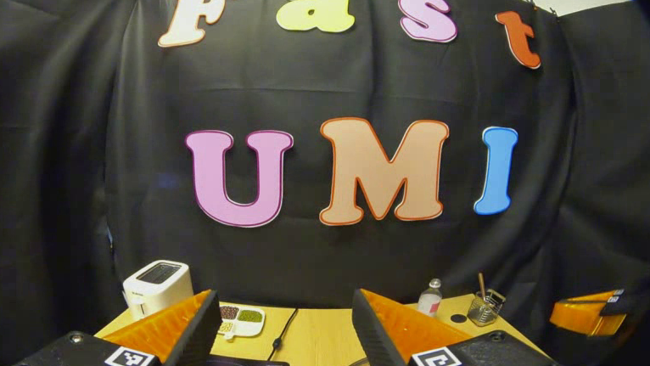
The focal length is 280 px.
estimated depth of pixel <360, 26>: 0.63 meters
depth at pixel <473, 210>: 0.72 meters
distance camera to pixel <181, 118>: 0.66 meters
